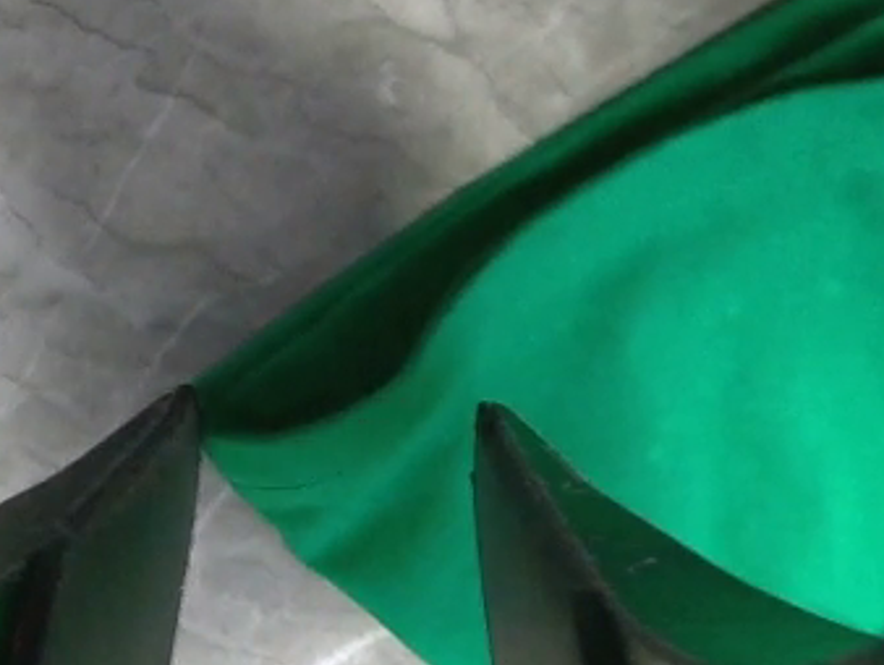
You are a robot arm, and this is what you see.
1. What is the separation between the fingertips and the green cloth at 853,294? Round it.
About 9 centimeters.
